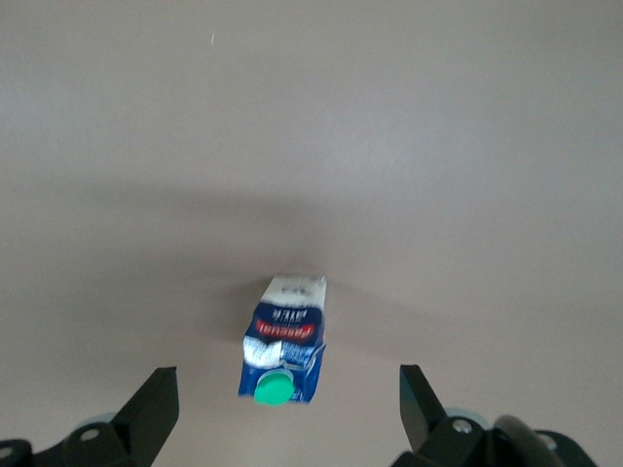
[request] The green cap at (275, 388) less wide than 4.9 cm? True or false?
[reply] true
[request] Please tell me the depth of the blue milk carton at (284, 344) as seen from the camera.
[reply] approx. 33.1 cm
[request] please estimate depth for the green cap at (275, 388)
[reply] approx. 33.1 cm
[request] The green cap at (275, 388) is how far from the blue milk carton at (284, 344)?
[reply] approx. 4.0 cm
